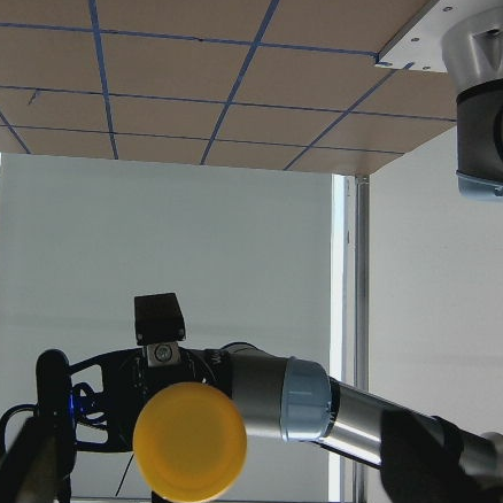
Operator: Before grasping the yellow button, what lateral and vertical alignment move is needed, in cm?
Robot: 0.7 left, 1.6 down
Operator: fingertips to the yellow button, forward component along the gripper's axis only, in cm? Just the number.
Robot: 2.3
